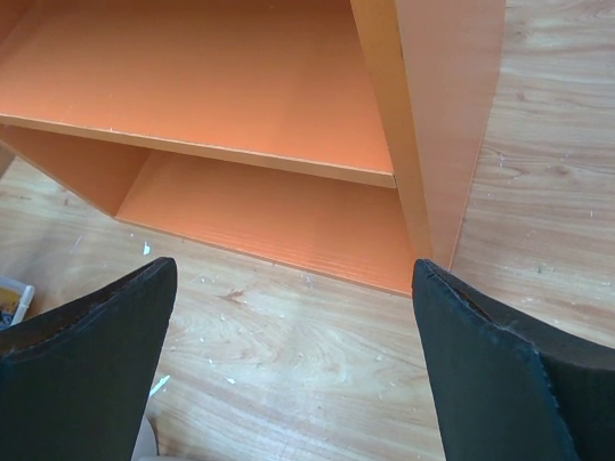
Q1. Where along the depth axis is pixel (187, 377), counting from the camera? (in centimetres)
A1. 37

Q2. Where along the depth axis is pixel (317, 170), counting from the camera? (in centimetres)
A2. 20

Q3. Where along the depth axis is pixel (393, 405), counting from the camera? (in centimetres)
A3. 32

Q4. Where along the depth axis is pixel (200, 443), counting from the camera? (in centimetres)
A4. 35

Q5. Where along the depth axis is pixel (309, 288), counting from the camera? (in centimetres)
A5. 38

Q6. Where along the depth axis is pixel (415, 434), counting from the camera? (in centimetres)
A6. 31

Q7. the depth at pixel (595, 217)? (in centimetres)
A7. 33

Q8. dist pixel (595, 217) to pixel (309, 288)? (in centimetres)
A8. 23

